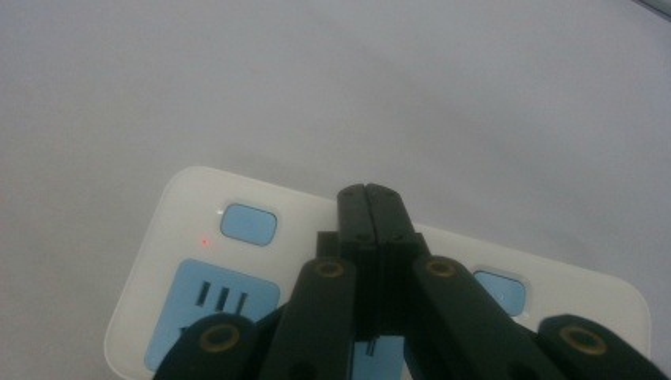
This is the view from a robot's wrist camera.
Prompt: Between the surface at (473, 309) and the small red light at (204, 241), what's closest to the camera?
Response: The surface at (473, 309)

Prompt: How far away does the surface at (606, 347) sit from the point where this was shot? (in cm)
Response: 5.3 cm

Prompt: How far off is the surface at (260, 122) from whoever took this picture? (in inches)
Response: 6.0 in

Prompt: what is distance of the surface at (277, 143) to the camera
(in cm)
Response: 15.1 cm

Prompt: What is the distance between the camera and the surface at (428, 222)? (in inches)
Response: 5.7 in

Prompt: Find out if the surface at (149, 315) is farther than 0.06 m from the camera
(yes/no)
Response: Yes

